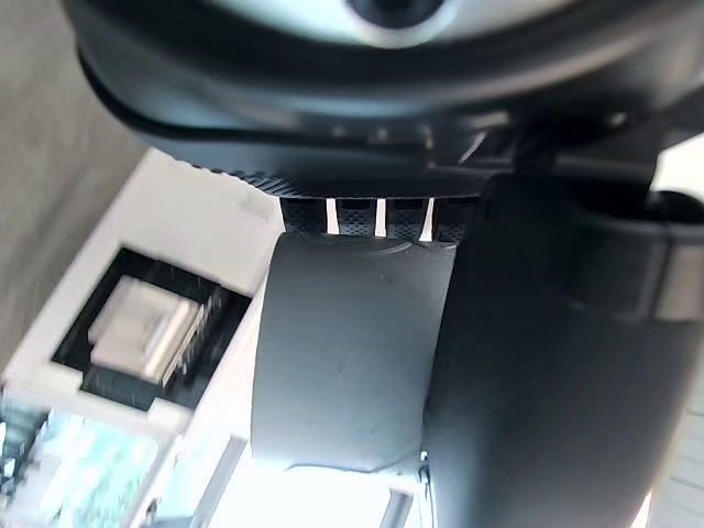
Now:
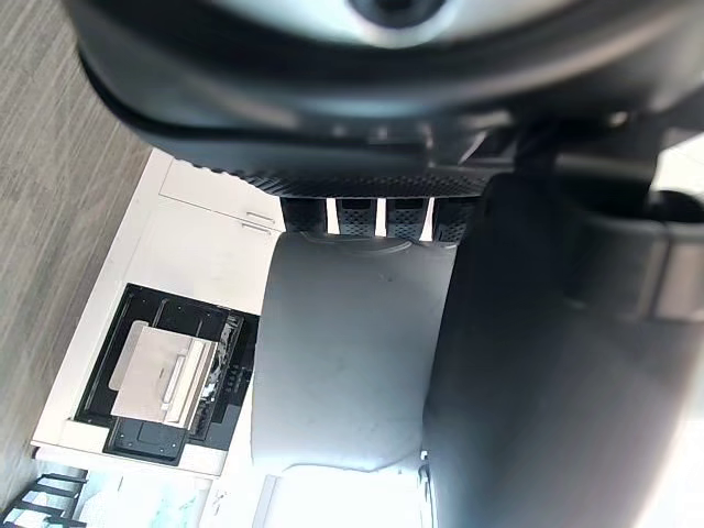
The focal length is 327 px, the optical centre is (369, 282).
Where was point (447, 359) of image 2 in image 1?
on the gripper
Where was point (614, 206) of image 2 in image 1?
on the gripper
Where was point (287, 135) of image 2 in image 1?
on the gripper
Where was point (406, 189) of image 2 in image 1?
on the gripper
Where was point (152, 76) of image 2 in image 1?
on the gripper
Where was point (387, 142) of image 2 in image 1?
on the gripper
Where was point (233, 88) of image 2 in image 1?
on the gripper
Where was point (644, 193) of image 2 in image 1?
on the gripper
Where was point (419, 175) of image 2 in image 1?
on the gripper
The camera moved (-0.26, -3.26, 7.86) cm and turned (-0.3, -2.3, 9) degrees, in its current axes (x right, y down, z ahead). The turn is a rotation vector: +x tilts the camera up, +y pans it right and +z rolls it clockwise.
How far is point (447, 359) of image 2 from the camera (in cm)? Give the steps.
Match in image 1: it moves with the camera, so can't triangulate
Depth by eye ≈ 6.1 cm
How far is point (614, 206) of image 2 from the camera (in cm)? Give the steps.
Match in image 1: it moves with the camera, so can't triangulate
Depth by eye ≈ 4.1 cm
